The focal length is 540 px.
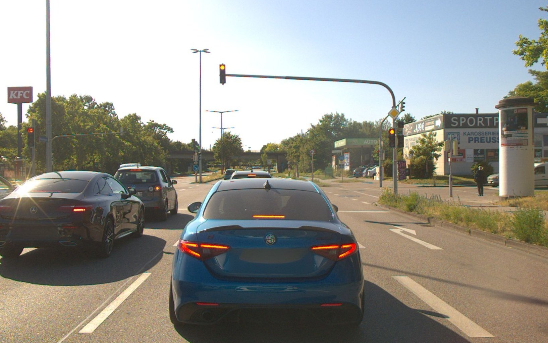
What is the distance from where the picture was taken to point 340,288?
177 inches

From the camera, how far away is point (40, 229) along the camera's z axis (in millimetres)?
8401

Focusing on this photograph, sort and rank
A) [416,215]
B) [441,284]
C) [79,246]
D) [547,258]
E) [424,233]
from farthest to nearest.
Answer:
[416,215] → [424,233] → [547,258] → [79,246] → [441,284]

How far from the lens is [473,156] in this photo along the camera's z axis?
183ft

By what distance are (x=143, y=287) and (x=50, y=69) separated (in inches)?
844

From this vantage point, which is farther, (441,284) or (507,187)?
(507,187)

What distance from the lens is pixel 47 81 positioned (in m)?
25.2

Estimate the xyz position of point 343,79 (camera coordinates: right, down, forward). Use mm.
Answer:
(3164, -4040, 24836)

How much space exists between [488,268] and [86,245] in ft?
21.3

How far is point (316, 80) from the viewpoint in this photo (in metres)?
24.7

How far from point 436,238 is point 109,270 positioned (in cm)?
795

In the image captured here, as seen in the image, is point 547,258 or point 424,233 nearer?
point 547,258

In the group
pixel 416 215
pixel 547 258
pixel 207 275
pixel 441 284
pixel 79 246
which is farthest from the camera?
pixel 416 215

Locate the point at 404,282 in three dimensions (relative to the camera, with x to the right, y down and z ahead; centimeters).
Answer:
(185, 150, 773)

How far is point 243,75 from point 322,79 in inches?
143

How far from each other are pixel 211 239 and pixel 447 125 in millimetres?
54558

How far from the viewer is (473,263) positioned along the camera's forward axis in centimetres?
932

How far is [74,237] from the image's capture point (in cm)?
845

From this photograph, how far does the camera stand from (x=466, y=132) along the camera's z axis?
55.9 meters

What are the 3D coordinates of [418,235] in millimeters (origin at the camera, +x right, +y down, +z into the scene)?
(3543, 1505, 13378)

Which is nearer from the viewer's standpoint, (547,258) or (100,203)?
(100,203)

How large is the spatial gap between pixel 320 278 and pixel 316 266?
0.34 feet

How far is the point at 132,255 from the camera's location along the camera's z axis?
32.1 feet
